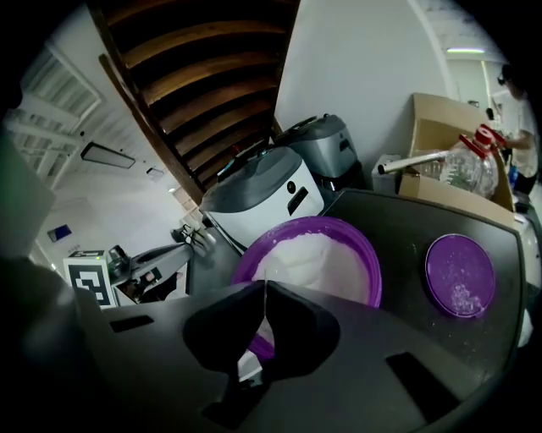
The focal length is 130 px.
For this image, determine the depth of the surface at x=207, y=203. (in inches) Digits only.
23.0

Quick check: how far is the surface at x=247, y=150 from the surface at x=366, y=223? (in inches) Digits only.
17.9

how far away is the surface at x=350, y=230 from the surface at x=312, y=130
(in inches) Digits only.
33.4

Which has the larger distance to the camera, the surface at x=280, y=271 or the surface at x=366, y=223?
surface at x=366, y=223

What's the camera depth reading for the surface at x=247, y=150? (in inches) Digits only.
17.4

